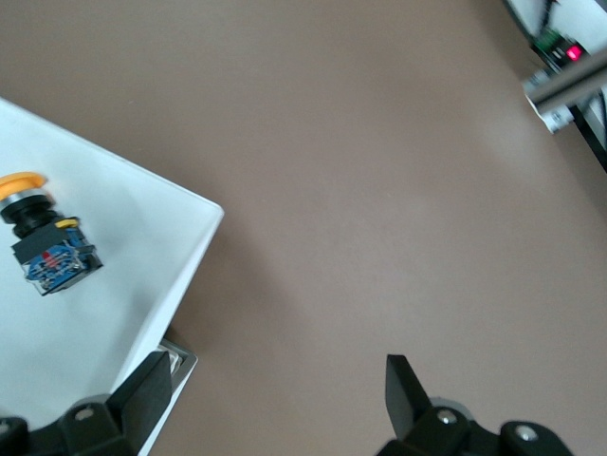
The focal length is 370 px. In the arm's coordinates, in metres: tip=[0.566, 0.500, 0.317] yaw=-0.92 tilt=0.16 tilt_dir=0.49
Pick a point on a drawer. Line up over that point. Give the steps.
Drawer: pixel (133, 285)
Going straight down, the gripper lands at: (289, 284)
Error right in the image: about -0.117 m
Error up in the image: about 0.023 m
Image right, in the arm's axes = (cos(yaw), sin(yaw)) = (cos(-0.92), sin(-0.92)) = (0.606, -0.796)
Image up, in the arm's axes = (-sin(yaw), cos(yaw)) = (0.796, 0.606)
Move = error right * image right + error up * image up = -0.117 * (0.606, -0.796) + 0.023 * (0.796, 0.606) = (-0.053, 0.107) m
Goal = tip + move = (0.566, 0.500) + (-0.053, 0.107) = (0.513, 0.607) m
Distance to move = sqrt((-0.053)^2 + 0.107^2) = 0.119 m
Lined up before moving (within 0.02 m)? 0.119 >= 0.02, so no
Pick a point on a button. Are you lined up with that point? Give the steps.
Button: pixel (43, 238)
Going straight down, the gripper lands at: (289, 284)
Error right in the image: about -0.163 m
Error up in the image: about 0.059 m
Image right, in the arm's axes = (cos(yaw), sin(yaw)) = (cos(-0.92), sin(-0.92)) = (0.606, -0.796)
Image up, in the arm's axes = (-sin(yaw), cos(yaw)) = (0.796, 0.606)
Move = error right * image right + error up * image up = -0.163 * (0.606, -0.796) + 0.059 * (0.796, 0.606) = (-0.052, 0.166) m
Goal = tip + move = (0.566, 0.500) + (-0.052, 0.166) = (0.514, 0.666) m
Distance to move = sqrt((-0.052)^2 + 0.166^2) = 0.174 m
Lined up (within 0.02 m)? 0.174 >= 0.02, so no
